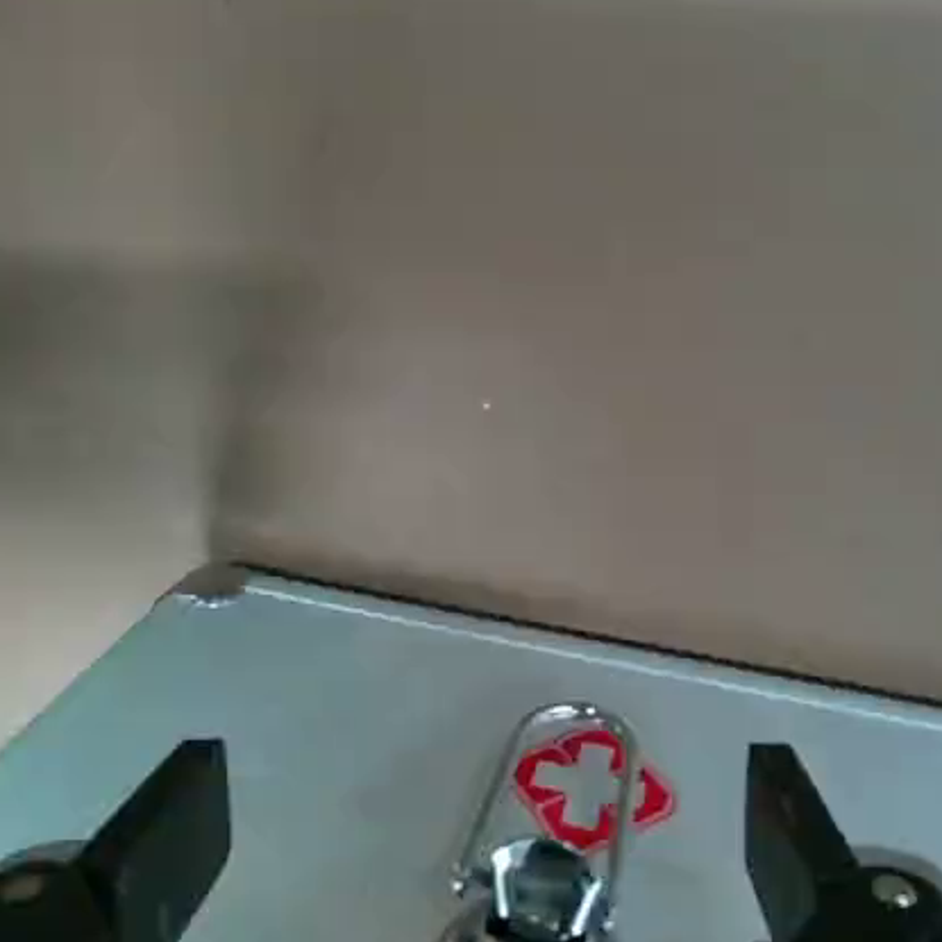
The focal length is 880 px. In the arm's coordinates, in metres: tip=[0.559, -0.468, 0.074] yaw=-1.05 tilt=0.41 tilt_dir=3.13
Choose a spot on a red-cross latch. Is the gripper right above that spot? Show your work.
Red-cross latch: pixel (577, 786)
Spot straight below the gripper: (576, 534)
Error right in the picture ~ 0.011 m
Error up in the picture ~ -0.026 m
Picture right, in the arm's axes = (cos(yaw), sin(yaw)) = (cos(-1.05), sin(-1.05)) = (0.498, -0.867)
Picture up, in the arm's axes = (-sin(yaw), cos(yaw)) = (0.867, 0.498)
Move = error right * picture right + error up * picture up = 0.011 * (0.498, -0.867) + (-0.026) * (0.867, 0.498) = (-0.017, -0.022) m
New position = tip + move = (0.559, -0.468) + (-0.017, -0.022) = (0.542, -0.490) m
Length of the move = sqrt((-0.017)**2 + (-0.022)**2) = 0.028 m
Lined up (within 0.02 m)? 0.028 >= 0.02, so no
